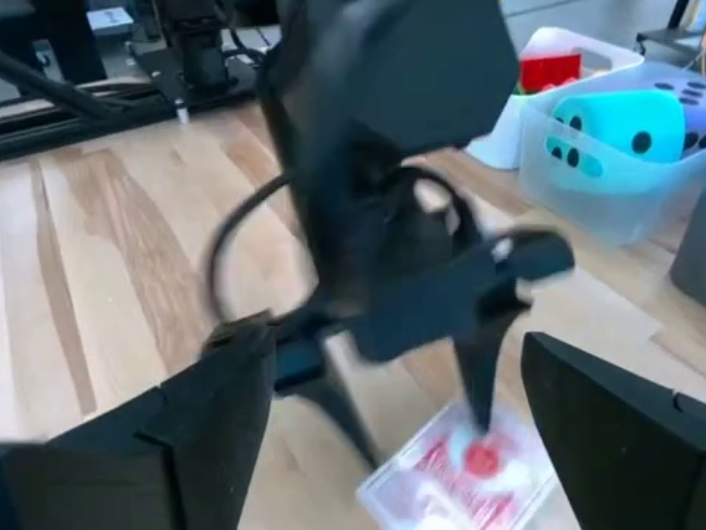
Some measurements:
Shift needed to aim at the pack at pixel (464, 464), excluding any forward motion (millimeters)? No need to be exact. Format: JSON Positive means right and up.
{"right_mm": 49, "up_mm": -138}

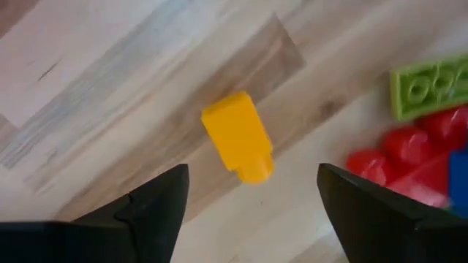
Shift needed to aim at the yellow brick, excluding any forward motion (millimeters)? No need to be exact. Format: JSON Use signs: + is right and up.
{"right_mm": -8, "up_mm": 0}

